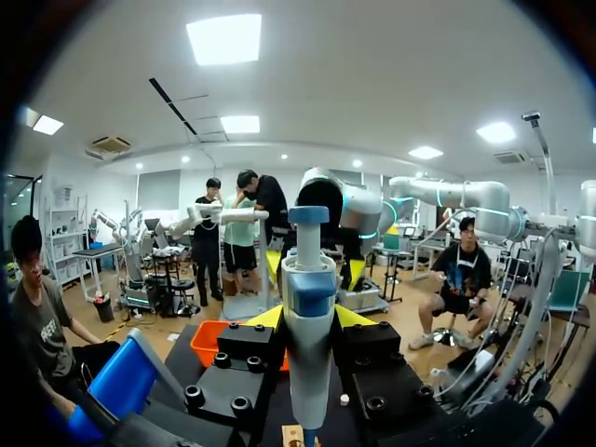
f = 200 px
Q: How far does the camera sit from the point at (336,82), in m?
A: About 1.675 m from the camera.
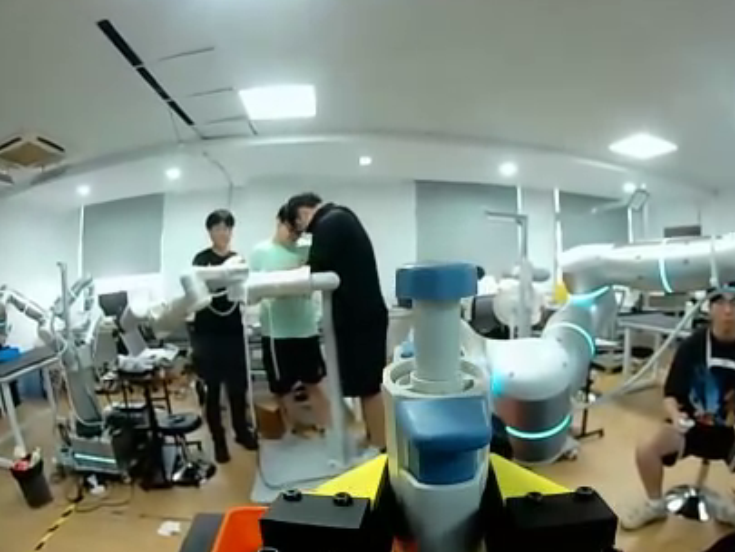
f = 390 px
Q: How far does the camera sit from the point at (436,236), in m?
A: About 5.677 m from the camera.
